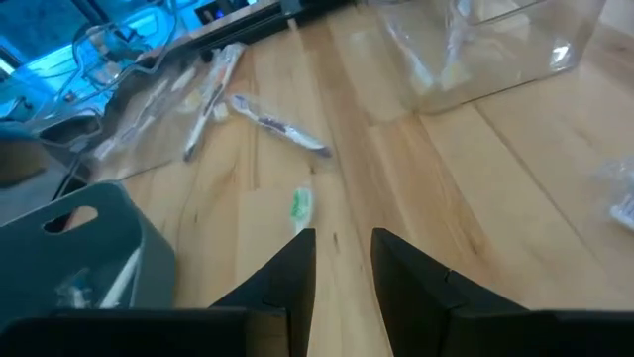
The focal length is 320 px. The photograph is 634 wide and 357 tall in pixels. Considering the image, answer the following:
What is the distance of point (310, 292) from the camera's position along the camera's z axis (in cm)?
8.2

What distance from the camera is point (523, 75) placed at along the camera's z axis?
0.837 ft

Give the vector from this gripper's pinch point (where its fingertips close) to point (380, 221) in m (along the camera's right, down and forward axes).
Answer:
(0.034, 0.009, 0.120)

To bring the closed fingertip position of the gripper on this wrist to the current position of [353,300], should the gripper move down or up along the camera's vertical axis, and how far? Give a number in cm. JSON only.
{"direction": "down", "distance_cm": 5.5}

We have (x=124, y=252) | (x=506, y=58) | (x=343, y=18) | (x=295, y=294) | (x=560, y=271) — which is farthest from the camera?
(x=343, y=18)

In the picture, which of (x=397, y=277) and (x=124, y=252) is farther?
(x=124, y=252)

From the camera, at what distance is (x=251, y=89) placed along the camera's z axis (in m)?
0.418

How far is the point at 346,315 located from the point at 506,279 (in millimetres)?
94

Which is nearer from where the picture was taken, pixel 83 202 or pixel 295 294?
pixel 295 294

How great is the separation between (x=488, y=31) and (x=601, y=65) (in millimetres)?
108

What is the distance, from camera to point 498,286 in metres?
0.177

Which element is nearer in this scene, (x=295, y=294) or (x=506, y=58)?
(x=295, y=294)

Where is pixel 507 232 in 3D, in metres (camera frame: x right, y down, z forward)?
(0.115, 0.031, 0.194)

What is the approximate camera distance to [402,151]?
0.264 m

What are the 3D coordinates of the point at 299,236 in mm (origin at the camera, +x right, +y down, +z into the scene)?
(-6, 16, 97)

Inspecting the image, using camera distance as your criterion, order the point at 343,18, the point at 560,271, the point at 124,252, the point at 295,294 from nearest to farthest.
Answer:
the point at 295,294 < the point at 560,271 < the point at 124,252 < the point at 343,18

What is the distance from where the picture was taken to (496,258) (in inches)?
7.35

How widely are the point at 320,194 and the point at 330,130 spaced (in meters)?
0.078

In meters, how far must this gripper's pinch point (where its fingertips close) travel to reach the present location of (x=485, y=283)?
0.117

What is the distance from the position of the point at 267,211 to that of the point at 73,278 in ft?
0.606

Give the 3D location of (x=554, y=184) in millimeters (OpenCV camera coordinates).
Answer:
(150, 2, 203)

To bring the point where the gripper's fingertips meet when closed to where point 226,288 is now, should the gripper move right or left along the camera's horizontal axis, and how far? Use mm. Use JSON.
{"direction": "left", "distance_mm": 79}

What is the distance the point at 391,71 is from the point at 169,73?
0.369 m

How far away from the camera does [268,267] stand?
0.243 feet

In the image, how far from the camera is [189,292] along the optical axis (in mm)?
247

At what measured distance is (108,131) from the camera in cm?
44.9

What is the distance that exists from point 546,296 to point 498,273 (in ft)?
0.078
